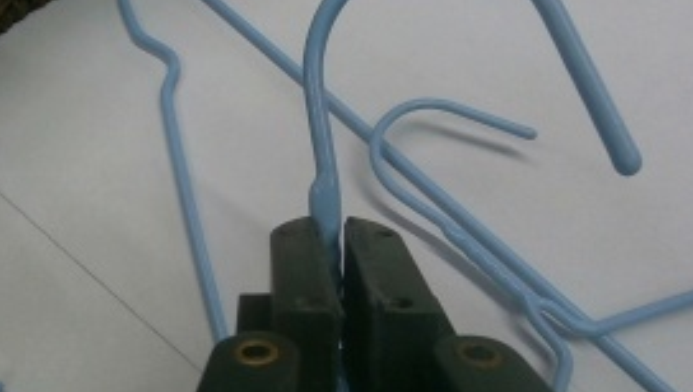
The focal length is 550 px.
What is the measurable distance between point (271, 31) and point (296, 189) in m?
0.083

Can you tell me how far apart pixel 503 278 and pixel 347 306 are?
0.111 m

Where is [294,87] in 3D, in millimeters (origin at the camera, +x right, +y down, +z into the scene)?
(-22, -44, 230)

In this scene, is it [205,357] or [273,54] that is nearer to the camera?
[205,357]

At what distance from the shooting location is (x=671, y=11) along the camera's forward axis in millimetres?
274

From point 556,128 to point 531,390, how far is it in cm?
18.1

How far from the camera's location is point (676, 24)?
270mm

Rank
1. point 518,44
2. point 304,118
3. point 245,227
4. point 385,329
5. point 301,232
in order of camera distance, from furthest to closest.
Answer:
point 518,44
point 304,118
point 245,227
point 301,232
point 385,329

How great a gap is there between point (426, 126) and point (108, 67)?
134 mm

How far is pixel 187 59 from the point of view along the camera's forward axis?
0.233m

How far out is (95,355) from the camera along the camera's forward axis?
0.162 m

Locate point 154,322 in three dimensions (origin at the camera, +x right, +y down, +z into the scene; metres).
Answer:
(-0.062, 0.041, 0.170)

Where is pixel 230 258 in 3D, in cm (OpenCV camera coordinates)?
(-4.0, 2.1, 18.5)

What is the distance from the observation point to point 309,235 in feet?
0.328

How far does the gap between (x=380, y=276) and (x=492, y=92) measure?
0.559 feet

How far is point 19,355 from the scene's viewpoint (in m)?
0.159

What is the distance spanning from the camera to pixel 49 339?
6.42 inches

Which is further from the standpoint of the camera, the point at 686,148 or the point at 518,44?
the point at 518,44

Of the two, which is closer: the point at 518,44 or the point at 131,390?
the point at 131,390

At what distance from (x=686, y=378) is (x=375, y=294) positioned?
14.8cm

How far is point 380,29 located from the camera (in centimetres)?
25.2

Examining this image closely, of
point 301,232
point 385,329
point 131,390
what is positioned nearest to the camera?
point 385,329

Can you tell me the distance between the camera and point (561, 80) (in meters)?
0.245
